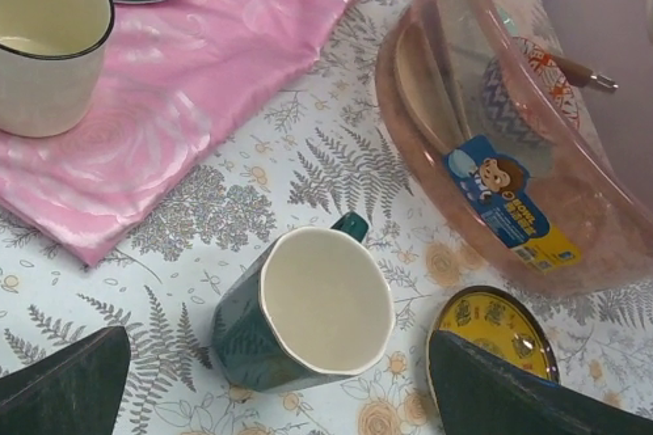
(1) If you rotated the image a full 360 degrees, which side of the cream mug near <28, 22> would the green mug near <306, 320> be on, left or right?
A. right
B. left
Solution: A
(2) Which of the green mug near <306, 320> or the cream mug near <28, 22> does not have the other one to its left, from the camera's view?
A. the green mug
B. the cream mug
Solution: B
